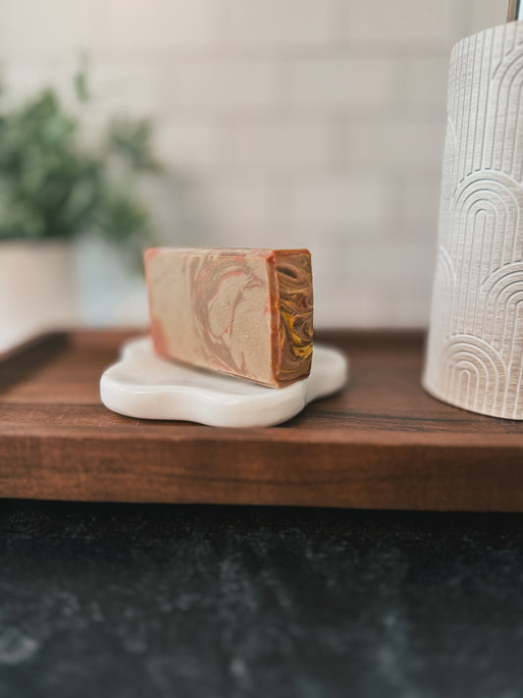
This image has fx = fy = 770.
In the real world, how wide is the swirled soap in inches? Answer in a sentence. Width-wise, the swirled soap comes in at 3.2 inches.
Decide: the white soap dish at (212, 390) or the textured white dispenser, larger in actual size. Answer in a sentence. Comparing the white soap dish at (212, 390) with the textured white dispenser by longest dimension, the larger is the textured white dispenser.
